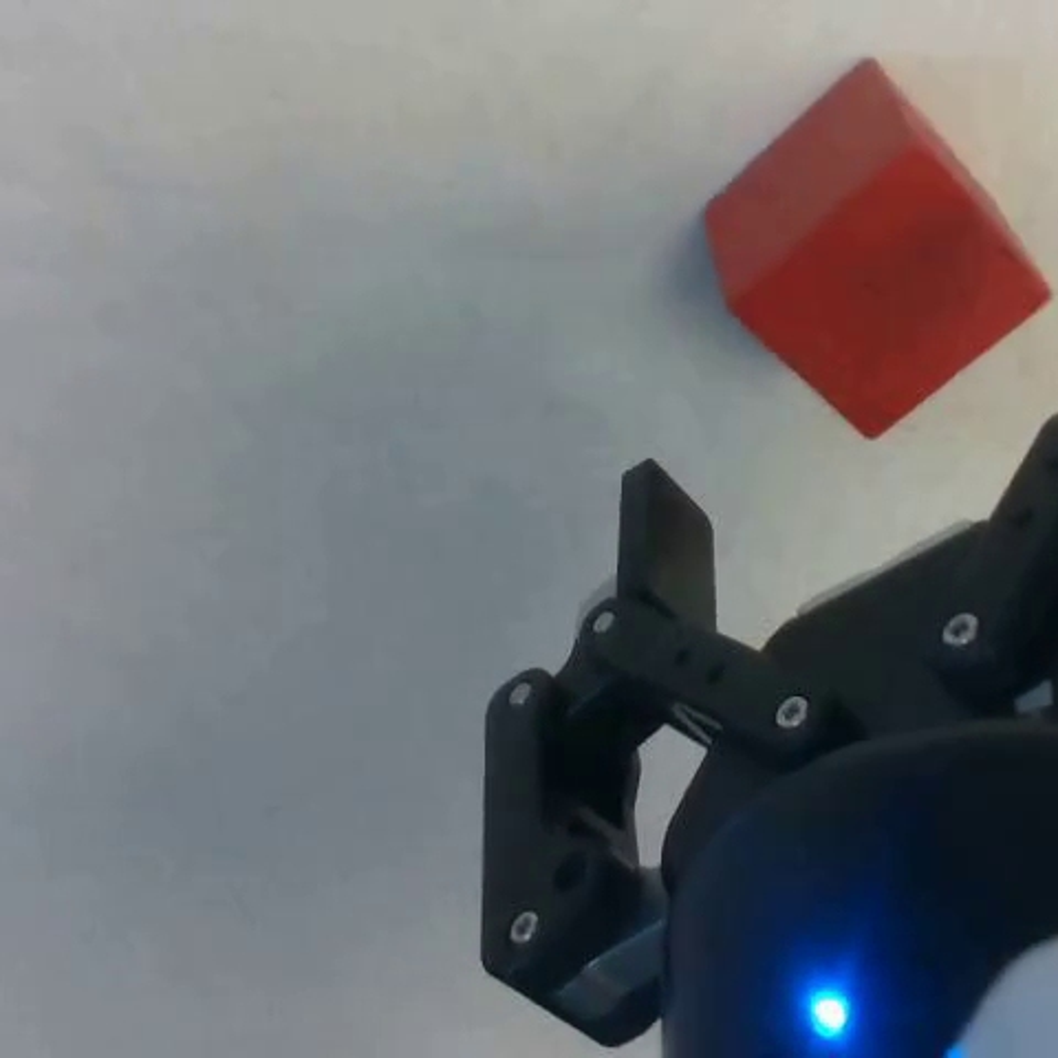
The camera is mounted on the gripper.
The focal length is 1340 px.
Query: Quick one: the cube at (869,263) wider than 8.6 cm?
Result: No
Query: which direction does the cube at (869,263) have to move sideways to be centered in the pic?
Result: Left
